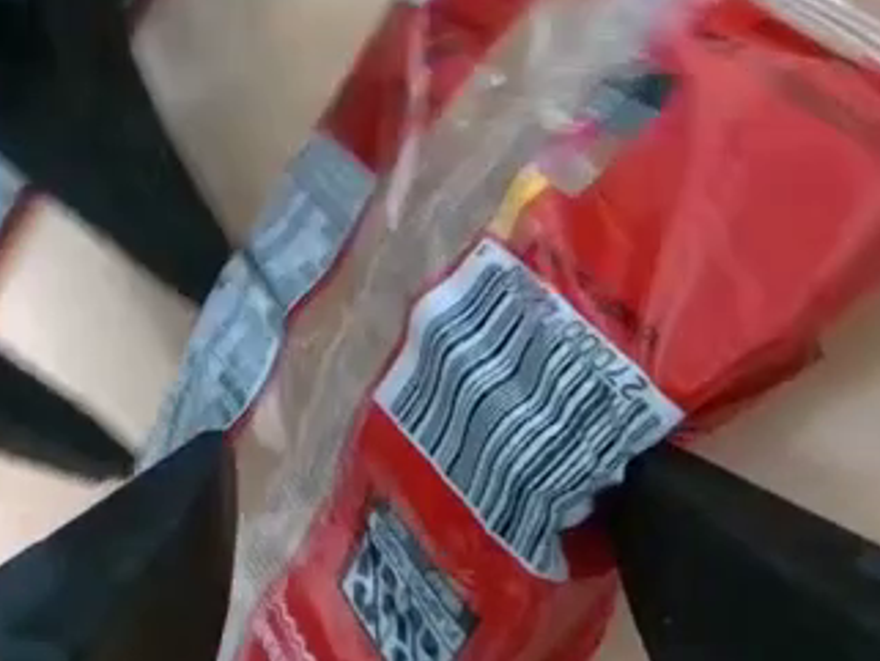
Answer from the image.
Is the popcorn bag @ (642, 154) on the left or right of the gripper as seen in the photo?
Right, that's it.

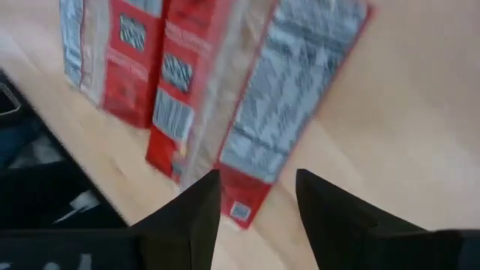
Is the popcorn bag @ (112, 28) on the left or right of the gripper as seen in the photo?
Left, that's it.

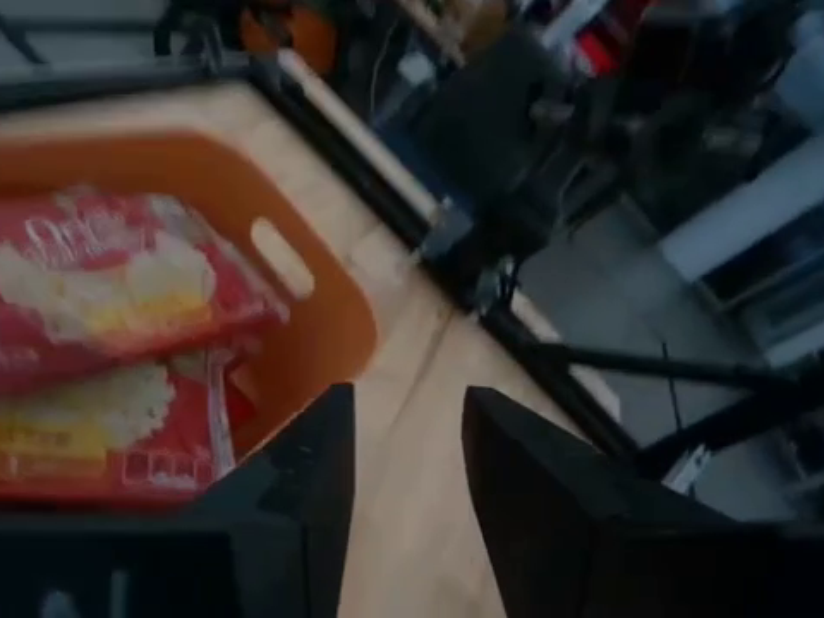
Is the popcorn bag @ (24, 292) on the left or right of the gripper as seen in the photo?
Left, that's it.

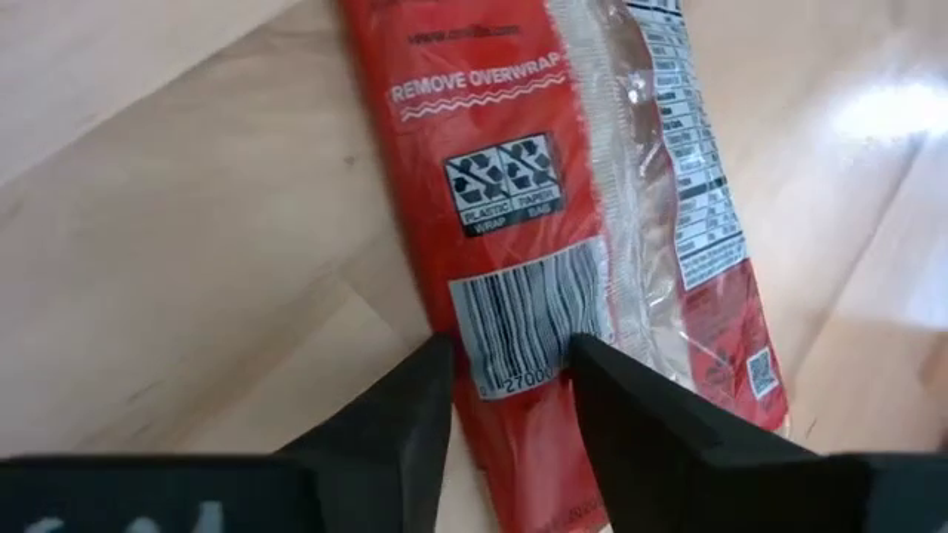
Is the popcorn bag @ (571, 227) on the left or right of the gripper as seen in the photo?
Right, that's it.

